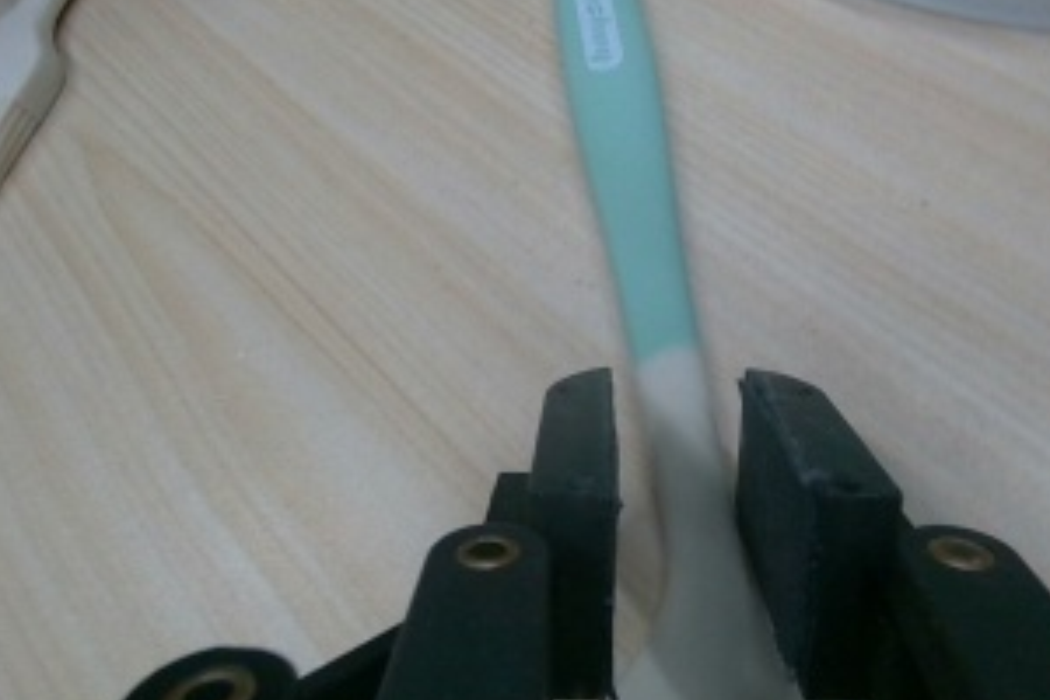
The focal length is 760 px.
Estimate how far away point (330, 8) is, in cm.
17.4
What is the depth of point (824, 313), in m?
0.126
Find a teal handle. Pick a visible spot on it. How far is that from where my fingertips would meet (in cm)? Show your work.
Where the fingertips would meet: at (670, 443), depth ≈ 11.2 cm
Teal handle: at (610, 71), depth ≈ 14.5 cm
Ahead = object depth - fingertip depth = 14.5 - 11.2 = 3.3 cm
Right of the fingertips ≈ -0.9 cm
Down from the fingertips ≈ -6.9 cm
Total distance = √(ahead² + right² + down²) = √(3.3² + (-0.9)² + (-6.9)²) = 7.7 cm
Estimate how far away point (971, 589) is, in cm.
6.3
